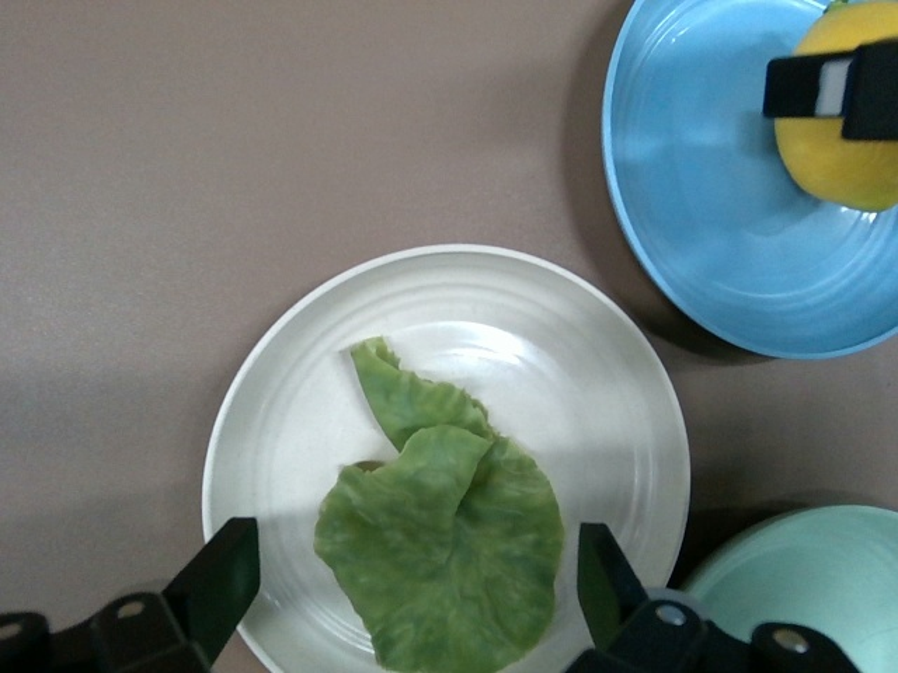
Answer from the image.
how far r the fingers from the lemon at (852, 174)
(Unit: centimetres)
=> 23.0 centimetres from the fingertips.
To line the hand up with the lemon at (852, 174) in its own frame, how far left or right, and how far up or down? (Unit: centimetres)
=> The alignment correction needed for the lemon at (852, 174) in the gripper's own frame is 17.7 centimetres to the right and 12.7 centimetres up.
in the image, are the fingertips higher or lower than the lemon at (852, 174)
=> In the image, the fingertips appear lower than the lemon at (852, 174).
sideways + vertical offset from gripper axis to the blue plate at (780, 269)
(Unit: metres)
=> It's 0.168 metres to the right and 0.088 metres up.
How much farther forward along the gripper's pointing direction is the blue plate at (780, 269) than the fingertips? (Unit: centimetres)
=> The blue plate at (780, 269): 10.4 centimetres.
